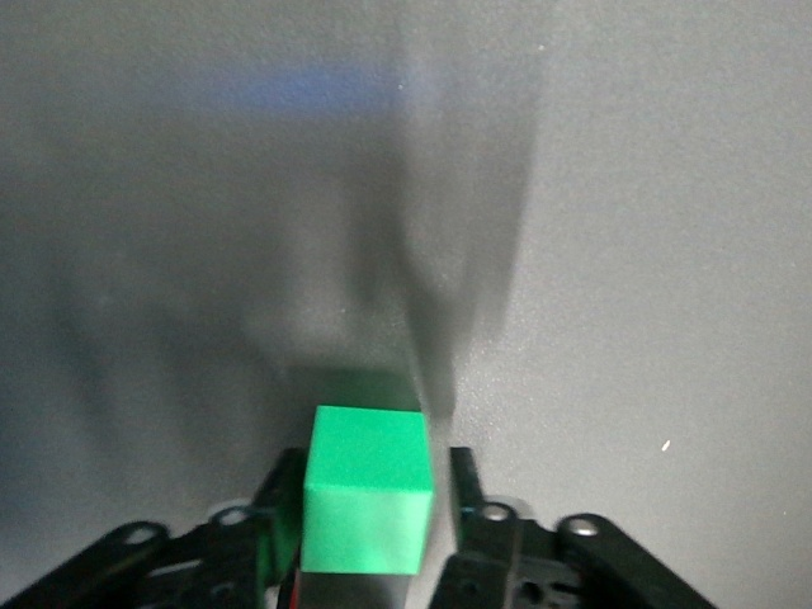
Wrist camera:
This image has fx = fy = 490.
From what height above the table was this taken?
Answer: Approximately 12.7 cm
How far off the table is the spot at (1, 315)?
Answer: Approximately 0.0 cm
